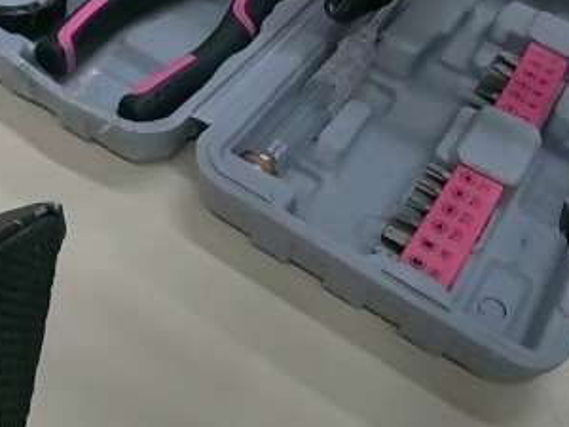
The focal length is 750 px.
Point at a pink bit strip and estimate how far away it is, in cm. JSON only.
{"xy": [452, 228], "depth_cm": 22.1}
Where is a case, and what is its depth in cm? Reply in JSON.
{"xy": [514, 310], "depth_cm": 21.5}
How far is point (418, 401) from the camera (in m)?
0.203
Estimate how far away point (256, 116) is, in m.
0.240
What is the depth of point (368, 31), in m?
0.277
